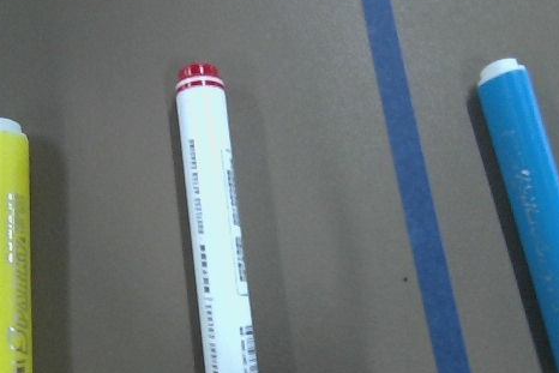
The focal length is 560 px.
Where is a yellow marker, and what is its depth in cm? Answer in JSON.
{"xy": [4, 298], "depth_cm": 16.2}
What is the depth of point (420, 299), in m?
0.174
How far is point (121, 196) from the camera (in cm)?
18.1
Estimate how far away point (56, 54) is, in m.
0.190
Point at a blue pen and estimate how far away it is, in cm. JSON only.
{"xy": [558, 272], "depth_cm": 16.2}
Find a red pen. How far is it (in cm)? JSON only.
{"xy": [222, 298], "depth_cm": 16.1}
